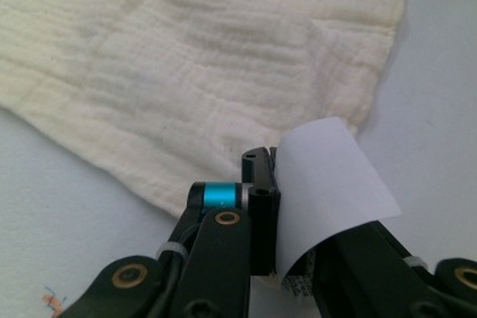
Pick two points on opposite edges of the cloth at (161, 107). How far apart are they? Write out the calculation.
Physical span ~ 17.6 cm
Edges: (5, 107), (369, 107)
Apparent span = 369 - 5 = 364 px
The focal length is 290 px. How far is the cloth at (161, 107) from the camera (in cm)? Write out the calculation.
Depth = focal length * physical span / apparent span = 290 * 17.6 / 364 = 14.0 cm
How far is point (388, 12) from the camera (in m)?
0.165
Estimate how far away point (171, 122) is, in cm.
13.4
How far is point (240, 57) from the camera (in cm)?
15.1
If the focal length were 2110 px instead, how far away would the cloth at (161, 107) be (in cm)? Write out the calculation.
Depth = focal length * physical span / apparent span = 2110 * 17.6 / 364 = 102.0 cm
